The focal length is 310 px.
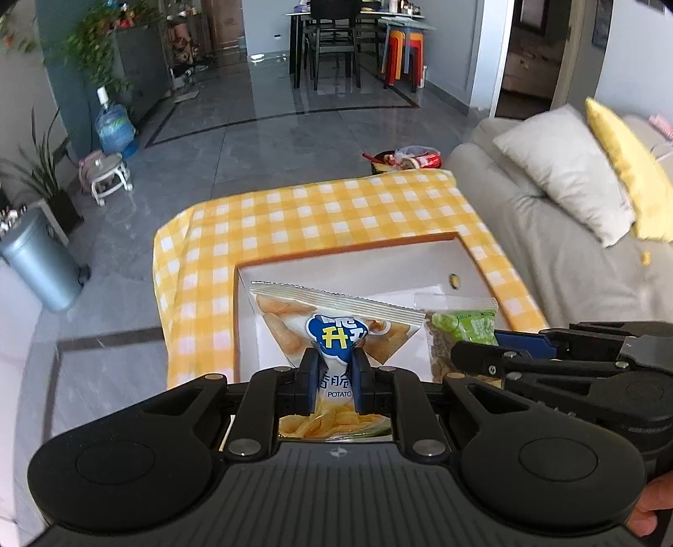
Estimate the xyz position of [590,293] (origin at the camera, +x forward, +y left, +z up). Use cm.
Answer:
(50.1, -52.6, -2.3)

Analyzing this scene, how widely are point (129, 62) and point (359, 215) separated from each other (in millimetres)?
2583

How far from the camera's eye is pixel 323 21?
2320 millimetres

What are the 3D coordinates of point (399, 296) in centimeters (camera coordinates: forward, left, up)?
(47.5, -9.4, -2.2)

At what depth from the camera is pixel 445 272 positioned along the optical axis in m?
0.450

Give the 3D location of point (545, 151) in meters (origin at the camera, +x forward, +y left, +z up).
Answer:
(0.609, -0.516, 0.326)

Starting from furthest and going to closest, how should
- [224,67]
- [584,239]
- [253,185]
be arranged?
[224,67], [253,185], [584,239]

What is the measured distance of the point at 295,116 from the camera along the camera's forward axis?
198.4cm

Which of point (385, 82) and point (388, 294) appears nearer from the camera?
point (388, 294)

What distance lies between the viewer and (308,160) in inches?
61.17

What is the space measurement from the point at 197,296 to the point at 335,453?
0.477m

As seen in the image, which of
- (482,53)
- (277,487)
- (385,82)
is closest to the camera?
(277,487)

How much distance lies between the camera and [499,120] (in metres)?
0.775

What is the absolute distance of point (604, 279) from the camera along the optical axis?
49.4 cm

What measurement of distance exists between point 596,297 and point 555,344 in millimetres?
513

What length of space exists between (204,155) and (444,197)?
1.553 m

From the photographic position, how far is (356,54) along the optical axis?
2.257 metres

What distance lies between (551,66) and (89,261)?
450.6 centimetres

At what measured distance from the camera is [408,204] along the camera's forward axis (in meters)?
0.620

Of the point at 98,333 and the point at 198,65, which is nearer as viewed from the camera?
the point at 98,333

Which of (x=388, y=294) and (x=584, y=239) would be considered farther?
(x=584, y=239)

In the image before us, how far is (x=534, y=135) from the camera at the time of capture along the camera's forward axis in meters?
0.629

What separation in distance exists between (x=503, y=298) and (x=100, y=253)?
1.531 meters
